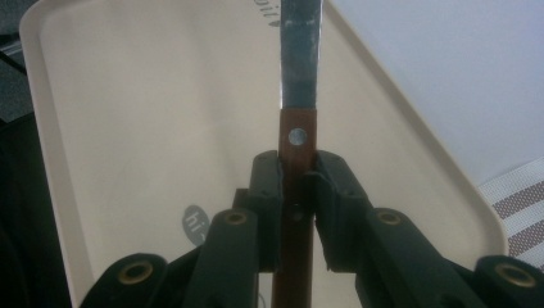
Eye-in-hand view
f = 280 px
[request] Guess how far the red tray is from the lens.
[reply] The camera can't see the red tray from here.
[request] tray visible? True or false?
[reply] True
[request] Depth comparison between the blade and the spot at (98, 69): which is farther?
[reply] That's the spot at (98, 69).
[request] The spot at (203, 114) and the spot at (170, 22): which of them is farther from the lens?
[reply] The spot at (170, 22) is further away.
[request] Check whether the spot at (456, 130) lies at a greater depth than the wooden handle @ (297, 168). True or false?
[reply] True
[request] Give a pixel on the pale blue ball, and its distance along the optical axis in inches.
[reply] I'd need a view that shows the pale blue ball, and this one doesn't.
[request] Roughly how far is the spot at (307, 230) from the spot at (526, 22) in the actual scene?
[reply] Best guess: 12.4 in.
